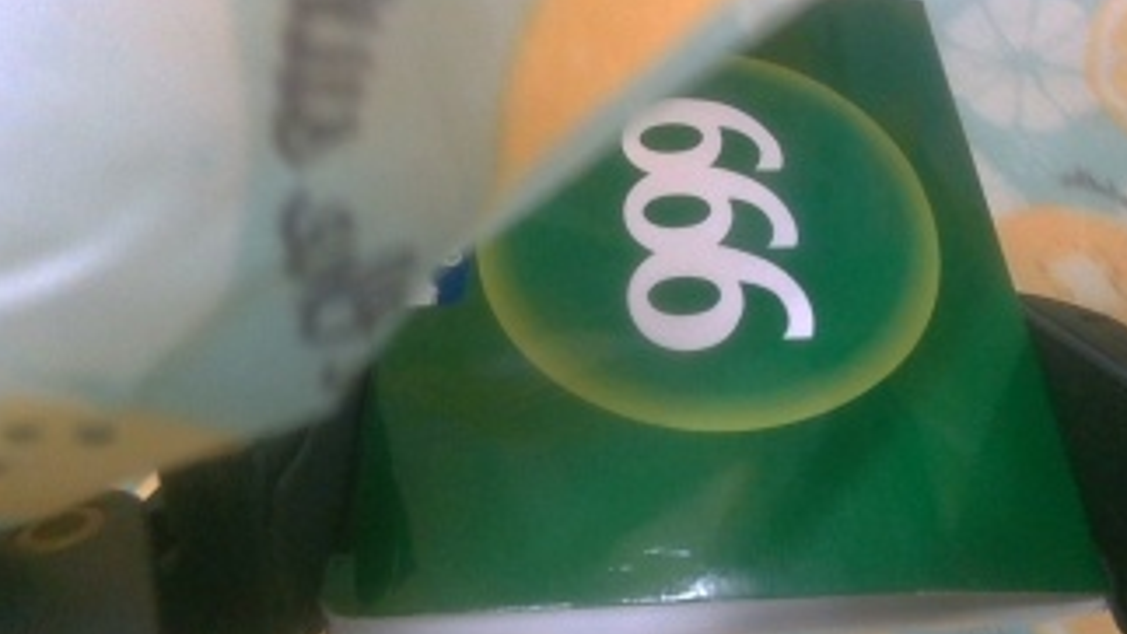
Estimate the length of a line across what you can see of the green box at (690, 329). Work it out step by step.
True span ≈ 6.9 cm
Endpoints: (379, 366), (1012, 292)
Span in the image = √((1012 − 379)² + (366 − 292)²) = 637 px
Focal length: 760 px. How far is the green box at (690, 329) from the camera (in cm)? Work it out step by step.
Distance from the camera = focal length × true span ÷ span in the image = 760 × 6.9 ÷ 637 = 8.2 cm
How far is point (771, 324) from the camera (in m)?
0.081
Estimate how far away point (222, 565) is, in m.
0.063
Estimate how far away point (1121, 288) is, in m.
0.171
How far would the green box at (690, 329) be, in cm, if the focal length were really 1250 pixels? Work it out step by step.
Distance from the camera = focal length × true span ÷ span in the image = 1250 × 6.9 ÷ 637 = 13.5 cm
